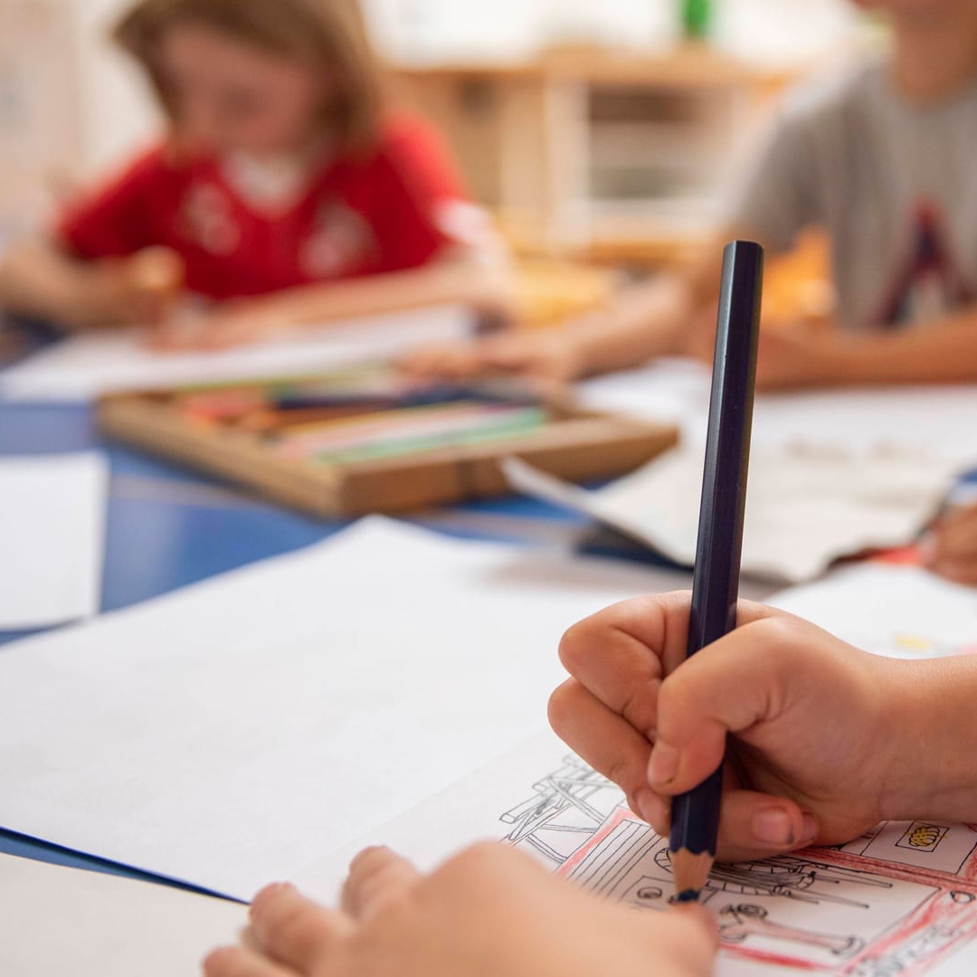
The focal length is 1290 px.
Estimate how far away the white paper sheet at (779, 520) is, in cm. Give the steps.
Endpoints: (502, 471), (940, 508)
Real size ≈ 23.0 cm
Size in the image = √((940 − 502)² + (508 − 471)²) = 440 px
Depth = focal length × real size / size in the image = 1290 × 23.0 / 440 = 67.4 cm
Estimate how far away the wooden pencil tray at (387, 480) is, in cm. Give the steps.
Endpoints: (96, 425), (667, 451)
Real size ≈ 33.5 cm
Size in the image = √((667 − 96)² + (451 − 425)²) = 572 px
Depth = focal length × real size / size in the image = 1290 × 33.5 / 572 = 75.6 cm
